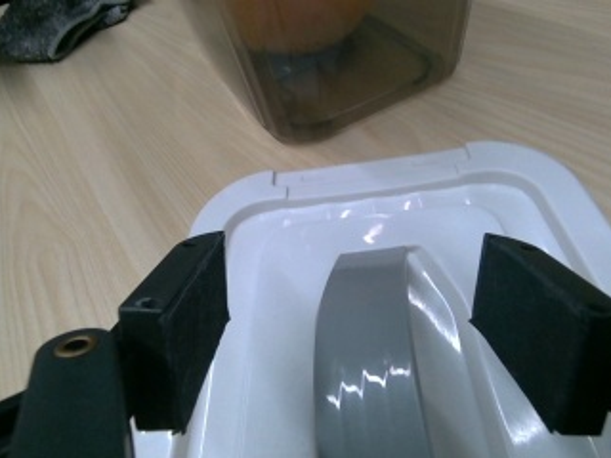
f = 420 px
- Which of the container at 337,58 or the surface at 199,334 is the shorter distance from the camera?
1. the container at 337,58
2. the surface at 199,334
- 2
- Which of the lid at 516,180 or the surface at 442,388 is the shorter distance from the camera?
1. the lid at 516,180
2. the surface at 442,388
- 2
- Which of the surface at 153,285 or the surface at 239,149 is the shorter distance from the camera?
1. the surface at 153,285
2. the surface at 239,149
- 1
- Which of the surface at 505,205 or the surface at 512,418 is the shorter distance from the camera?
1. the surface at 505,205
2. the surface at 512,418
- 2
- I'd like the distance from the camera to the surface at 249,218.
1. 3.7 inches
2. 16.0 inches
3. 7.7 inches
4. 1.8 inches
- 3
